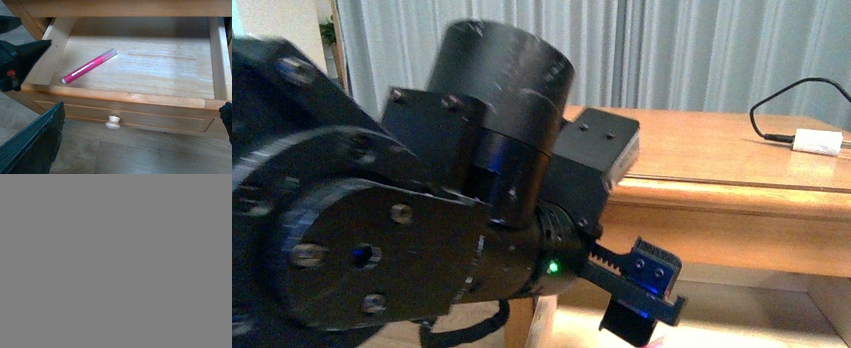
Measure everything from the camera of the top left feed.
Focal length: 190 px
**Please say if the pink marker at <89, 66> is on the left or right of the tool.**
left

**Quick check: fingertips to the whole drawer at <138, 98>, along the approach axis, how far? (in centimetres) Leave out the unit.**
11.6

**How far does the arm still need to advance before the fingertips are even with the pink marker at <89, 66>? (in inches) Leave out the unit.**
10.9

